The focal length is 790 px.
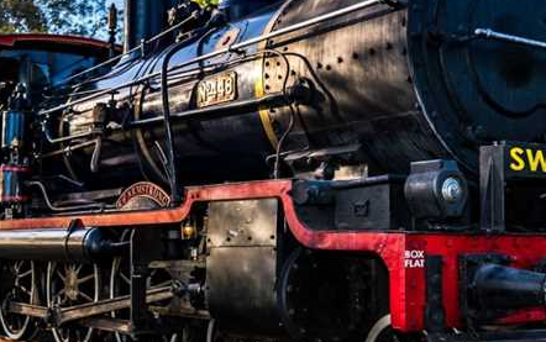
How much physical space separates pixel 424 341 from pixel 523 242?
66 cm

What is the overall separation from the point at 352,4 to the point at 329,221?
1.20 meters

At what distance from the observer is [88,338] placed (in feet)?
21.2

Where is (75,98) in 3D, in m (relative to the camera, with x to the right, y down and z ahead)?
(-1.77, -0.66, 7.17)

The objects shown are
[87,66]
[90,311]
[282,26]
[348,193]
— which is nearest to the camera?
[348,193]

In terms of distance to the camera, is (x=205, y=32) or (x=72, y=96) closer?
(x=205, y=32)

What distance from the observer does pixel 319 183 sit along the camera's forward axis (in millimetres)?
3929

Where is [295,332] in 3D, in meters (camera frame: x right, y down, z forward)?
(0.11, 0.80, 3.94)

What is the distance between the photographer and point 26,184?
7.19 m

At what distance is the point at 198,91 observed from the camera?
542 centimetres

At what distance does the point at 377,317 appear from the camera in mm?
3924

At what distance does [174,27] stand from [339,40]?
230 cm

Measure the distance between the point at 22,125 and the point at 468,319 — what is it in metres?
5.20

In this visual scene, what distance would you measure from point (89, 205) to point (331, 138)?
284 cm

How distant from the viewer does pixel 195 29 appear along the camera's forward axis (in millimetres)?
6309

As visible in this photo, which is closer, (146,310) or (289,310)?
(289,310)

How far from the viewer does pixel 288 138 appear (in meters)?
4.76

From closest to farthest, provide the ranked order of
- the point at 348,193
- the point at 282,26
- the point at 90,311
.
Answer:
the point at 348,193 → the point at 282,26 → the point at 90,311

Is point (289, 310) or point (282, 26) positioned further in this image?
point (282, 26)

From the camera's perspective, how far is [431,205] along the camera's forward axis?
3443 mm

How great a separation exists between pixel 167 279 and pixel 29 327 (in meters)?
2.67

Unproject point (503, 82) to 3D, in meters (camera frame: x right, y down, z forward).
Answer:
(1.25, -0.48, 4.27)

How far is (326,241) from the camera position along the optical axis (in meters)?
3.71
